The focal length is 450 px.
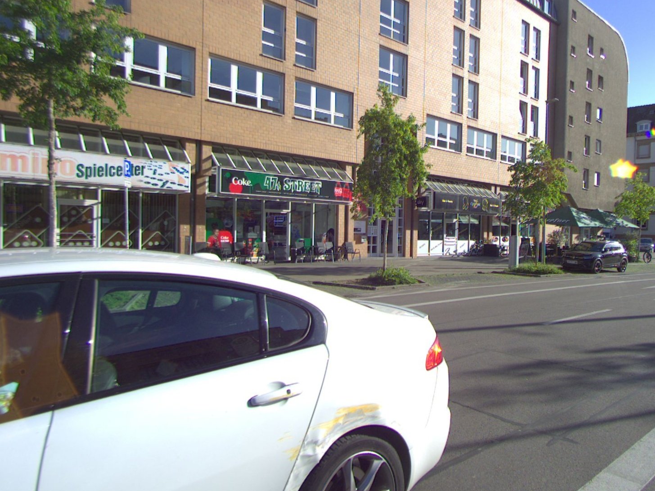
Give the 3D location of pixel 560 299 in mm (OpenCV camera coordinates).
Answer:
(6048, 1331, 11268)

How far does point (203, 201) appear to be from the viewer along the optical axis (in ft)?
66.7

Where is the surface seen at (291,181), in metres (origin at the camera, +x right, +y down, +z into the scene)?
(-1.49, -2.64, 19.04)

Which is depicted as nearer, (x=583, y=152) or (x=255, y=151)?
(x=255, y=151)

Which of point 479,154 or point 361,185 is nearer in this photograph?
point 361,185

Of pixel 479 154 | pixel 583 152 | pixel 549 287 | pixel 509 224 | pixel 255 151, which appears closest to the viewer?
pixel 549 287

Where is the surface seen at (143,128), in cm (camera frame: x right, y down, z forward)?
(-641, -394, 1599)

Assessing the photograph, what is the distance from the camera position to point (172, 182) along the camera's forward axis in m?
16.2

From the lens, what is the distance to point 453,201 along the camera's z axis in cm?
2575

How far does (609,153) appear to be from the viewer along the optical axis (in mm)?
38621

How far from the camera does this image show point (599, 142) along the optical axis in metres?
37.9

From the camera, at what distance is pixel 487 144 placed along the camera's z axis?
1131 inches

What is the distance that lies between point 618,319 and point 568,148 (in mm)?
30024

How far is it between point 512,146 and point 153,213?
28.0m

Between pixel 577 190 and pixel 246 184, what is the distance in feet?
95.6

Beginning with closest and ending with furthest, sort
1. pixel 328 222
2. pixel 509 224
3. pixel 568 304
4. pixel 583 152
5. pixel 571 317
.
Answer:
1. pixel 571 317
2. pixel 568 304
3. pixel 328 222
4. pixel 509 224
5. pixel 583 152

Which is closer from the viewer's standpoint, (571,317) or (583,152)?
(571,317)

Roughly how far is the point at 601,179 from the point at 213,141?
35.0 metres

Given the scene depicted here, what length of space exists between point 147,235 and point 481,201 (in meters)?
19.3

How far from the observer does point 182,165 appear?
16.3 metres

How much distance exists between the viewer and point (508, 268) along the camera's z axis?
2032cm

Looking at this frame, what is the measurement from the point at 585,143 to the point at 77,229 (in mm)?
36517

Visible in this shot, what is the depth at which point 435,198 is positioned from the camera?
2488cm
